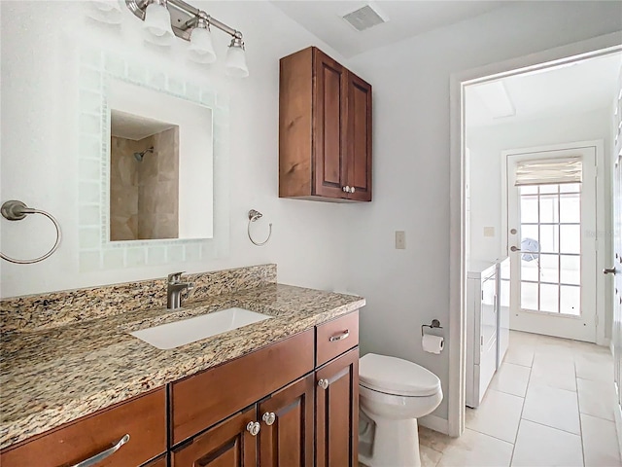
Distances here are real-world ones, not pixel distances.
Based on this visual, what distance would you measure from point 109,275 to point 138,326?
0.83ft

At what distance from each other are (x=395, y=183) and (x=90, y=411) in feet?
6.51

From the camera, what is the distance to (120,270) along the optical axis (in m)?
1.28

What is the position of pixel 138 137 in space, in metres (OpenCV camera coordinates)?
(-0.68, -0.38, 1.34)

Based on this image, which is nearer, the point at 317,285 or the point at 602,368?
the point at 317,285

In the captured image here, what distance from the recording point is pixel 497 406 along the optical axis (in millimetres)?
2320

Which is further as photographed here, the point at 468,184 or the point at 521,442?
the point at 468,184

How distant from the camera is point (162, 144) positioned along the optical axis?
1.42 metres

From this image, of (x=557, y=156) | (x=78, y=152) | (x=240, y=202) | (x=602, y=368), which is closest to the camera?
(x=78, y=152)

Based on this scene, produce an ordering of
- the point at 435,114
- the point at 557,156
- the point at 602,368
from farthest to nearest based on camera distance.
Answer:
the point at 557,156 > the point at 602,368 > the point at 435,114

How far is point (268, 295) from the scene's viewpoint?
1532 mm

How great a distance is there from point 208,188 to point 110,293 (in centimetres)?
61

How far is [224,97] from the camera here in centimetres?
164

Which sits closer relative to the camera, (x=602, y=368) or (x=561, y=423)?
(x=561, y=423)

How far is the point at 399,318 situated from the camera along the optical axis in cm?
222

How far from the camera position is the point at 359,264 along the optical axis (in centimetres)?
243

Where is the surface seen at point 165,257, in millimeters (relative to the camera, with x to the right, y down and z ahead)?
(-602, 99, 1418)

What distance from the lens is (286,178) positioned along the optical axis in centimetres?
188

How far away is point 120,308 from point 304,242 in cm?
113

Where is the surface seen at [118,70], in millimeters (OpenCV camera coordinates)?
(-710, -599, 1259)

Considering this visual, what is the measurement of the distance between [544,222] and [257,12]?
12.1 ft

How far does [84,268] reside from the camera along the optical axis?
3.86 ft

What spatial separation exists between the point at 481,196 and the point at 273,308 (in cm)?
375
